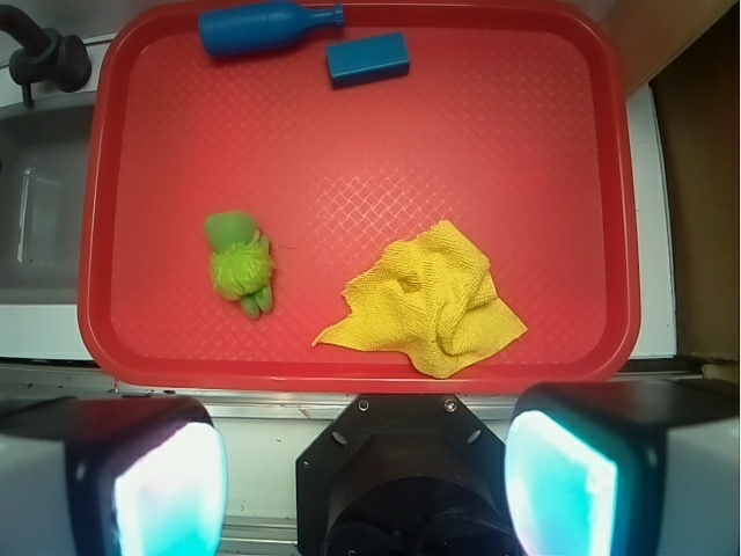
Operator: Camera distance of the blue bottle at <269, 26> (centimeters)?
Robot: Estimated at 29.0 centimeters.
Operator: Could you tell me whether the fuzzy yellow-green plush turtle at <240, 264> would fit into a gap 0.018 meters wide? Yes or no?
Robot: no
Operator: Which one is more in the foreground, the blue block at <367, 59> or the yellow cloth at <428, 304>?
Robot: The closer one is the yellow cloth.
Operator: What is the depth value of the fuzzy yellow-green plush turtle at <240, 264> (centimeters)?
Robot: I'd estimate 26.7 centimeters.
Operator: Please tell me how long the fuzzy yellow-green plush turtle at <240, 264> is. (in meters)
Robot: 0.079 meters, roughly.
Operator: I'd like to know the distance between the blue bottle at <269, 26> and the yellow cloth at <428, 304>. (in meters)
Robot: About 0.249 meters apart.
